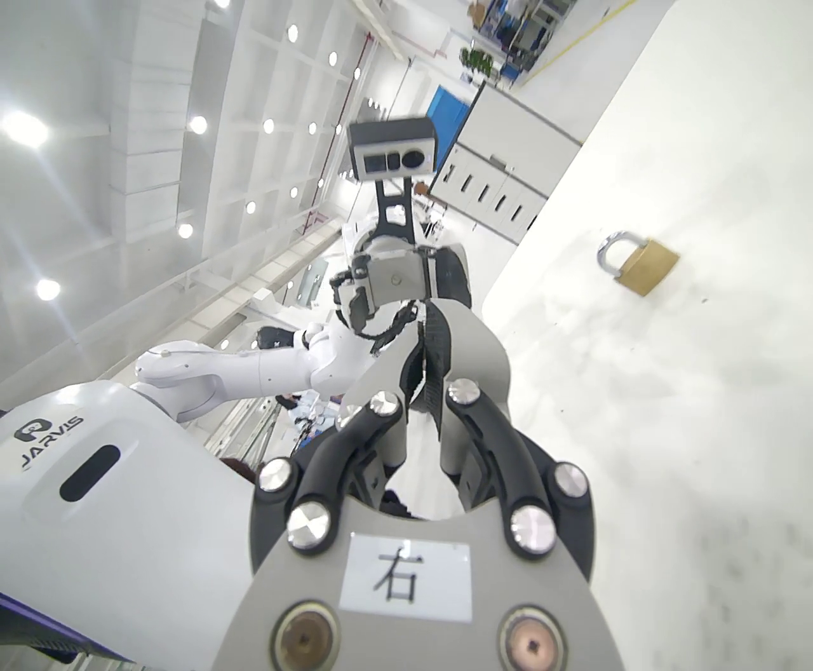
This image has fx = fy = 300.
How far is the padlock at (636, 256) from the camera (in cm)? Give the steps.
Real size ≈ 4.3 cm
Edge pixels: (620, 284), (648, 238)
Size in the image = √((648 - 620)² + (284 - 238)²) = 54 px
Depth = focal length × real size / size in the image = 300 × 4.3 / 54 = 23.9 cm
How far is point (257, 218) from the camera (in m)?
5.143
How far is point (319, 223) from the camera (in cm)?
685.9
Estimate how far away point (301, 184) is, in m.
5.799
